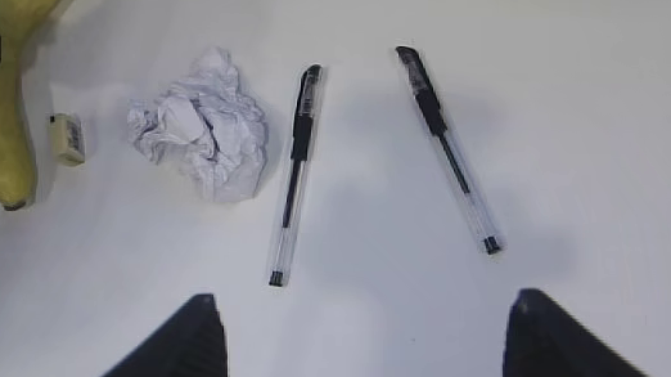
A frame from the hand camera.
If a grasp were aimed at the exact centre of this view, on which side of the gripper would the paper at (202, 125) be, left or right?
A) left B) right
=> A) left
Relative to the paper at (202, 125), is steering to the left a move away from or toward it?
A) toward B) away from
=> A) toward
